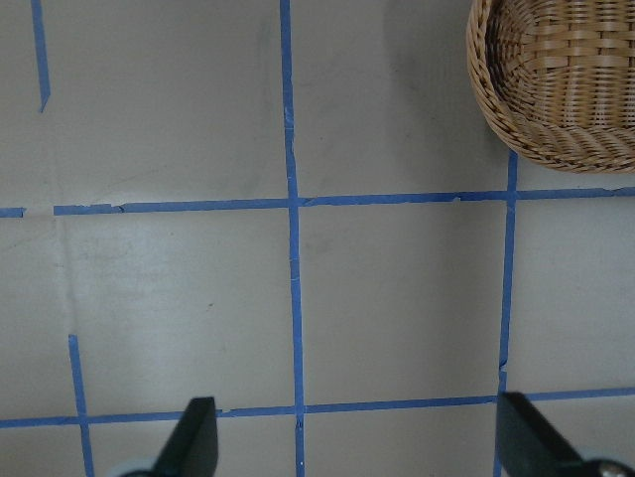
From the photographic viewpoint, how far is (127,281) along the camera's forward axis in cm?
49.5

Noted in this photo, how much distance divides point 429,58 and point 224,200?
25.5 cm

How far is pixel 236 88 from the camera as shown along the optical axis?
46.6cm

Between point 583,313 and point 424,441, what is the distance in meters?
0.237

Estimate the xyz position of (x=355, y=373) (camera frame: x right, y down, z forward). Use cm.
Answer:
(4.1, 15.3, 52.6)

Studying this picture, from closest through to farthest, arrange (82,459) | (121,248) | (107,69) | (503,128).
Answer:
(503,128) < (107,69) < (121,248) < (82,459)

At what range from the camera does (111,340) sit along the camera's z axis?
0.506m

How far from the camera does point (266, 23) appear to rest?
0.456 metres

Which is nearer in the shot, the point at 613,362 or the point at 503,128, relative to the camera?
the point at 503,128

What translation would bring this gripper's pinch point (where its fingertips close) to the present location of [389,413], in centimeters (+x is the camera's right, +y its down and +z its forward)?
(6.9, 14.6, 37.6)

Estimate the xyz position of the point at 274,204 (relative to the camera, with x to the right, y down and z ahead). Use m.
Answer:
(-0.048, -0.036, 0.487)

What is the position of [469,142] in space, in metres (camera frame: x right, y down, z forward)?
(0.158, -0.101, 0.486)

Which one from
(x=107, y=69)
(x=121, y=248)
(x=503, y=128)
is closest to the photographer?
(x=503, y=128)

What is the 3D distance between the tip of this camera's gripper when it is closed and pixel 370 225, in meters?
0.347

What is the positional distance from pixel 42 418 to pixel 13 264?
179 mm

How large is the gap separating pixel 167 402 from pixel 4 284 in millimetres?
216

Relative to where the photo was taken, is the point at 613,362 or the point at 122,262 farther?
the point at 613,362

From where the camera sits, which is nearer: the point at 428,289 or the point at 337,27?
the point at 337,27

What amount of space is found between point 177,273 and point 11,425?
264mm

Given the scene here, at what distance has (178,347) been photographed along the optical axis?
511 mm

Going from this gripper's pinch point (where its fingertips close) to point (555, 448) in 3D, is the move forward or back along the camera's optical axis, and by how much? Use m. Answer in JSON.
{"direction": "back", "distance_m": 0.049}

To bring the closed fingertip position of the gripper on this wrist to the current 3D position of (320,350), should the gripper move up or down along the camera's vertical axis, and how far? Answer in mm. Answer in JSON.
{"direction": "down", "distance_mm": 68}

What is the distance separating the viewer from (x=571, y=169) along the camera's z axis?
0.431m

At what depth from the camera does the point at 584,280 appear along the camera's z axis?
0.519 metres

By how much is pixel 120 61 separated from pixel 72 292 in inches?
9.70

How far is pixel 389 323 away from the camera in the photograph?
51.7cm

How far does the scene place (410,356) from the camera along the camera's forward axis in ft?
1.723
